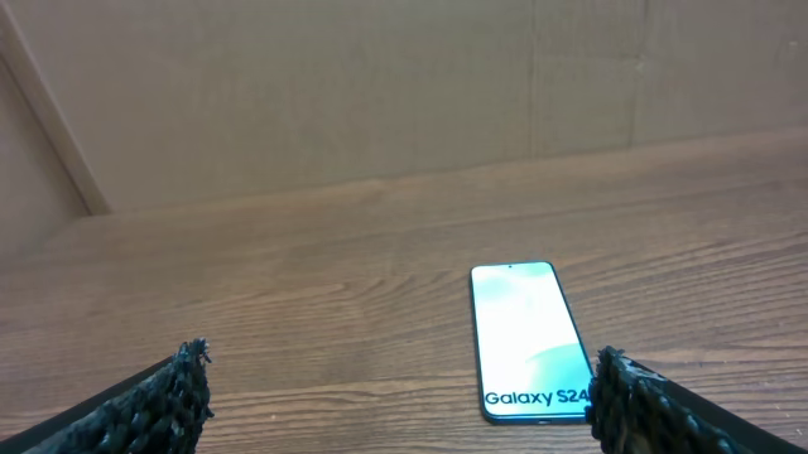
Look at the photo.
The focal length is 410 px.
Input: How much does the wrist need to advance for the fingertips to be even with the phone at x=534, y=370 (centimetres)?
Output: 13.7cm in the pointing direction.
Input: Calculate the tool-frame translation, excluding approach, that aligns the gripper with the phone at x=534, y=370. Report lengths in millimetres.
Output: You'd move 89mm to the right and 138mm down.
